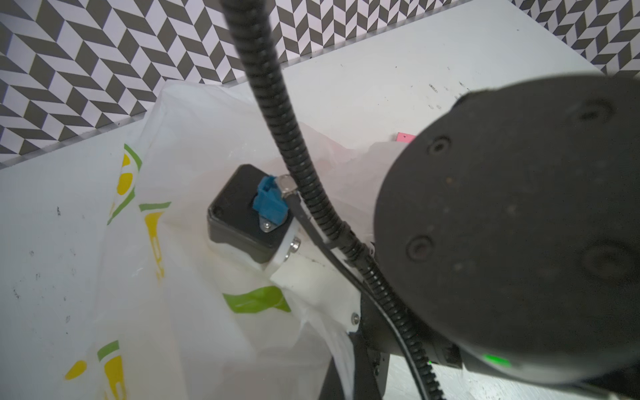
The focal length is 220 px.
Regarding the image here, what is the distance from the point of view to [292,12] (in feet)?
1.21

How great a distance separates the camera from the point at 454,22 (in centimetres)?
47.6

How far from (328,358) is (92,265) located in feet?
0.95

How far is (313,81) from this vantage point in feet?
1.31

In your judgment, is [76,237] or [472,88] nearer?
[76,237]

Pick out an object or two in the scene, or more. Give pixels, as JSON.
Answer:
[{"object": "plastic bag", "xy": [193, 312]}]

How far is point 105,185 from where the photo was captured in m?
0.31

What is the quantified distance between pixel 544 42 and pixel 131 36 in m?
0.72

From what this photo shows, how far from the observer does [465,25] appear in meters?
0.47

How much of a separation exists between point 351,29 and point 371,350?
0.51 meters

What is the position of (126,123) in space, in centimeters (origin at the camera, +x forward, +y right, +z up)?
(35.8, -33.4, 13.1)

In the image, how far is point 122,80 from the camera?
0.33 meters

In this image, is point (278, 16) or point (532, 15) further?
point (532, 15)

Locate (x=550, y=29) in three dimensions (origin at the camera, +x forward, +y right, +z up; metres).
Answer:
(0.490, 0.473, 0.374)

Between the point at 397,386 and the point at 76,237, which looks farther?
the point at 76,237

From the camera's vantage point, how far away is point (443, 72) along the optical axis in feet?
1.36

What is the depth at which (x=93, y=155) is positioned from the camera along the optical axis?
1.080 ft
